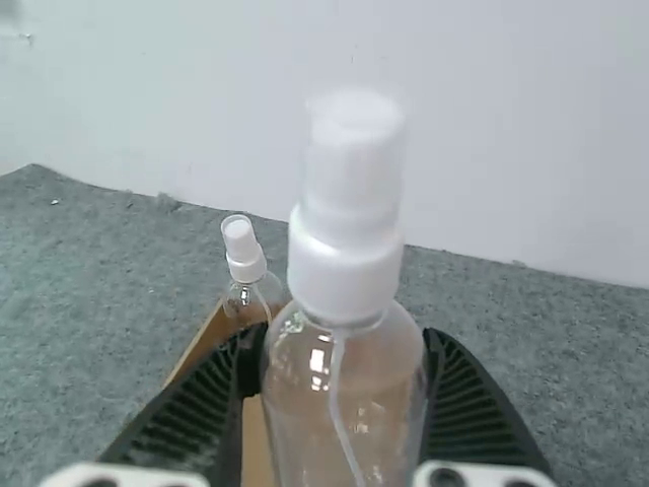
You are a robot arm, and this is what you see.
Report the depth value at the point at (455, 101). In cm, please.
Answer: 36.7 centimetres or so.
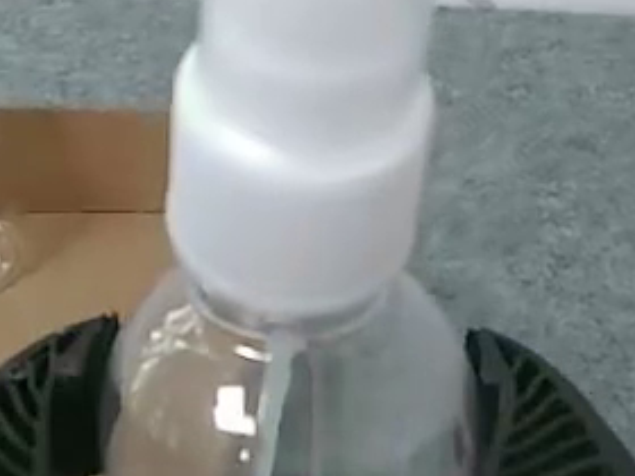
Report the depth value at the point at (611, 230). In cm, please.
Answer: 36.3 centimetres or so.
